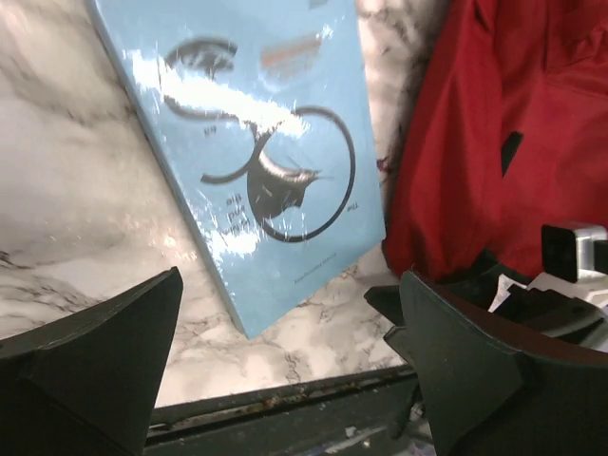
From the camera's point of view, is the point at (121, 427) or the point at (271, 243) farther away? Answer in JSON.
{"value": "point at (271, 243)"}
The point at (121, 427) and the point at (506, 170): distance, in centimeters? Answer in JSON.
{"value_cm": 28.9}
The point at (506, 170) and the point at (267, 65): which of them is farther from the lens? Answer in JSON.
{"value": "point at (506, 170)"}
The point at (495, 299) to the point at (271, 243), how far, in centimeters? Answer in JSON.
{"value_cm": 20.4}
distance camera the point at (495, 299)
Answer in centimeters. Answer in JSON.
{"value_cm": 31.6}
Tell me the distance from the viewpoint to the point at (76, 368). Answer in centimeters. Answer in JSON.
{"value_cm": 8.1}
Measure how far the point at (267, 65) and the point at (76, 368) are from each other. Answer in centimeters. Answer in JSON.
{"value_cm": 17.5}
